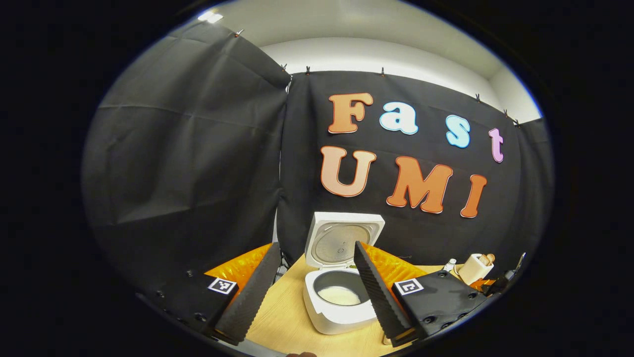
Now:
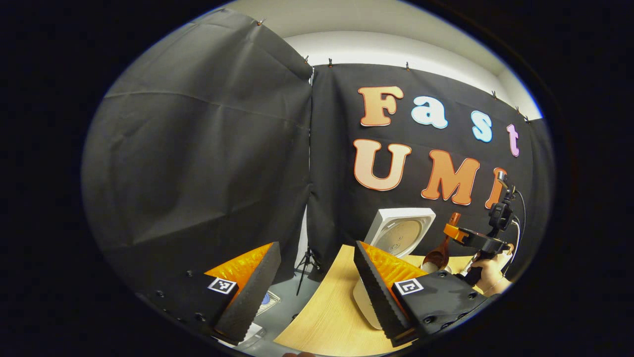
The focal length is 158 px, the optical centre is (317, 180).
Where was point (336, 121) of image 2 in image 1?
[306, 128]
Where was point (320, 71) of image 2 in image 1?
[297, 79]
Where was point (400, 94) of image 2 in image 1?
[370, 100]
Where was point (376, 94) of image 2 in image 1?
[346, 101]
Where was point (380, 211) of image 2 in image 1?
[316, 214]
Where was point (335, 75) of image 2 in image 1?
[310, 82]
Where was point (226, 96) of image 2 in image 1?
[197, 108]
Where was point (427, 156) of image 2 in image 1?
[393, 163]
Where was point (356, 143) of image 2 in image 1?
[323, 149]
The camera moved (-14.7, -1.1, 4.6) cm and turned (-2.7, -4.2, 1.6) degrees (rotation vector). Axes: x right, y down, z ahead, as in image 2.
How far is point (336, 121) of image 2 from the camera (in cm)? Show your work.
Match in image 1: (306, 128)
Lens distortion: too large to triangulate
Estimated depth ≈ 109.1 cm
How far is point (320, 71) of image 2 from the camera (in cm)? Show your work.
Match in image 1: (297, 79)
Lens distortion: too large to triangulate
Estimated depth ≈ 106.6 cm
